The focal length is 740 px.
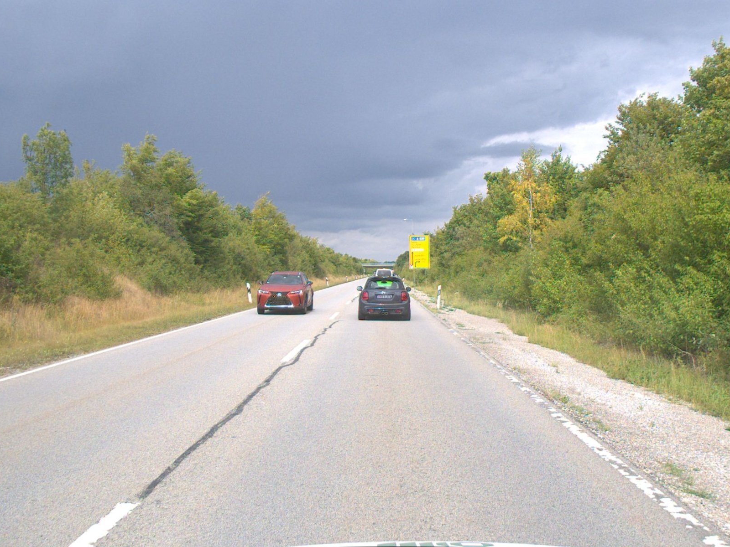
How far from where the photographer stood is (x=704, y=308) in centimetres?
1293

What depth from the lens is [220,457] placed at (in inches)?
241

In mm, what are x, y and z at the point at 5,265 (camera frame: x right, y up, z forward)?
(-9808, 197, 20558)

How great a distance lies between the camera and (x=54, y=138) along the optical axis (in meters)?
28.7

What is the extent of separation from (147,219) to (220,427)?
33128 millimetres

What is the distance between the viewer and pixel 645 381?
1161 centimetres

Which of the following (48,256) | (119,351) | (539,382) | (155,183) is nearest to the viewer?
(539,382)

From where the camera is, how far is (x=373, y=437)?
22.3 feet

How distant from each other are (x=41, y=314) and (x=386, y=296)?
993cm

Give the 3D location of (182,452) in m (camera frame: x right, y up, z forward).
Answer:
(-1.52, -1.43, 6.25)

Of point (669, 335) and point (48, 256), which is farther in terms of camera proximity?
point (48, 256)

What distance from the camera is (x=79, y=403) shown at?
339 inches

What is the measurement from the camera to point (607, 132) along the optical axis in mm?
28595

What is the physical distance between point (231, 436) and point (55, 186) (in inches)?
1001

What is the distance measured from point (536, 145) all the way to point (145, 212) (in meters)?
20.7

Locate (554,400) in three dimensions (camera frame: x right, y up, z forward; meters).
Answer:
(2.28, -1.45, 8.77)

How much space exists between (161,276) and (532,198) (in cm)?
1811

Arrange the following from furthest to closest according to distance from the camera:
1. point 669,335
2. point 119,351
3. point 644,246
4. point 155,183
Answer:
point 155,183, point 644,246, point 119,351, point 669,335

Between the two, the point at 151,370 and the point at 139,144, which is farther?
the point at 139,144

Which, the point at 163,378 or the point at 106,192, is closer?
the point at 163,378

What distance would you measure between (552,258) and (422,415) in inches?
699

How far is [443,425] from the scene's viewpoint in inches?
288

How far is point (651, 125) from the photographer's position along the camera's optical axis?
27.0 metres
